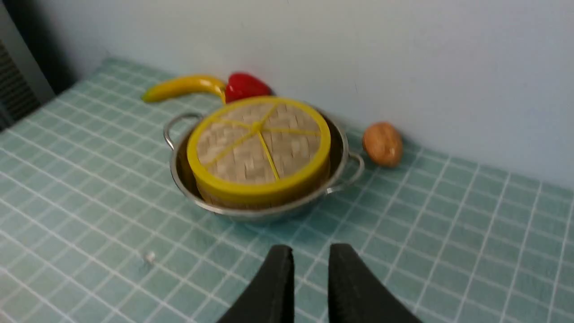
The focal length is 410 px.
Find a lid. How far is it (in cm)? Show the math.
Position in the image: (260, 144)
Opposite edges: (188, 155), (329, 136)
Size in pixels = √((329 - 188)² + (155 - 136)²) = 142 px
Actual size ≈ 22.1 cm
Distance from the camera = focal length · actual size / size in pixels = 410 · 22.1 / 142 = 63.8 cm
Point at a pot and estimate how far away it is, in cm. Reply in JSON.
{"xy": [267, 214], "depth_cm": 56.5}
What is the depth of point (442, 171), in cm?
68.3
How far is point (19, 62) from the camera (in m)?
0.940
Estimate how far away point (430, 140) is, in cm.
71.4
